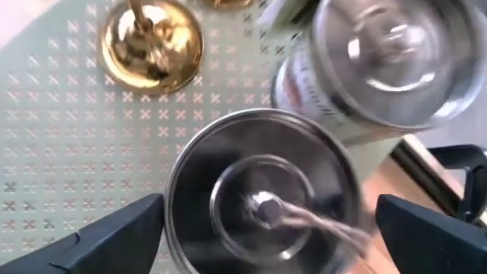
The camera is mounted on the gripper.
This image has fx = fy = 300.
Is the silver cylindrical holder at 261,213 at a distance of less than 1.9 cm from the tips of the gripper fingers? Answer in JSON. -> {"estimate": true}
